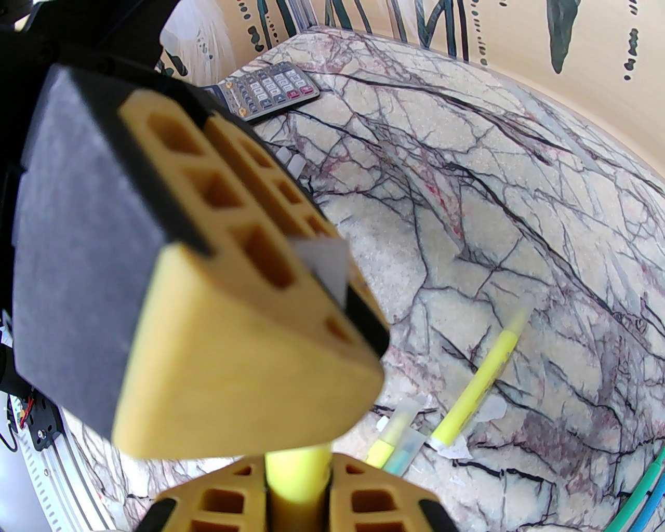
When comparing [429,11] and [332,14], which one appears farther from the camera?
[332,14]

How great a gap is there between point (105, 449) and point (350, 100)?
1.615 ft

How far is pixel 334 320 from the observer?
49 mm

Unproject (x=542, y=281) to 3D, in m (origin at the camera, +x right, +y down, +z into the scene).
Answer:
(0.200, 0.010, 0.233)

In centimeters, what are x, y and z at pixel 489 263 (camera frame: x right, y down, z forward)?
(15.7, -0.5, 25.6)

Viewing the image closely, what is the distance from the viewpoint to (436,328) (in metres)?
0.247

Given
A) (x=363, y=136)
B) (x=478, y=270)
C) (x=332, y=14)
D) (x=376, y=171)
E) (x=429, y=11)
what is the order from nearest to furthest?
(x=478, y=270) < (x=376, y=171) < (x=363, y=136) < (x=429, y=11) < (x=332, y=14)

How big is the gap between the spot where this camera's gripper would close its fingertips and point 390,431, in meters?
0.148

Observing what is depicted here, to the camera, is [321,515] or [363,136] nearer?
[321,515]

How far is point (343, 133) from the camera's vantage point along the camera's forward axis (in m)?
0.376

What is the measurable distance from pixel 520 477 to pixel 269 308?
252 mm

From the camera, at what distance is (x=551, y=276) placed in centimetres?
23.2

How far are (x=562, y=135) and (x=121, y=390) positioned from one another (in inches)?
17.65

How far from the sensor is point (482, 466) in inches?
7.34

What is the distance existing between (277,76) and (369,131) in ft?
0.616

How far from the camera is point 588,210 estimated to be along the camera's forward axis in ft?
0.795

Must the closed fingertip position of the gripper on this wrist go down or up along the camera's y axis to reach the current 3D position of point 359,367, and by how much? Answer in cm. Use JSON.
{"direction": "up", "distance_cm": 3.5}

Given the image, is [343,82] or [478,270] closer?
[478,270]

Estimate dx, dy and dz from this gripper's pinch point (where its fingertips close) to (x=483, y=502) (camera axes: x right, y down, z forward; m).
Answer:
(0.127, 0.114, 0.082)

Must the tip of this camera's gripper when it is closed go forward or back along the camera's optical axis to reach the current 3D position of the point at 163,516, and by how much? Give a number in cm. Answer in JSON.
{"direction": "back", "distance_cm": 3.7}

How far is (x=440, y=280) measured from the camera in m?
0.264

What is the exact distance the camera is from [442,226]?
11.22 inches

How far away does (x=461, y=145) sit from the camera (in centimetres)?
32.2

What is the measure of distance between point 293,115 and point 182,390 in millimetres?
439

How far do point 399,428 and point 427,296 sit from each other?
10.5 cm

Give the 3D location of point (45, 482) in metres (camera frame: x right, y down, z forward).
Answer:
(-0.311, 0.262, 0.266)

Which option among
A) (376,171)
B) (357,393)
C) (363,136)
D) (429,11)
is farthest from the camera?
(429,11)
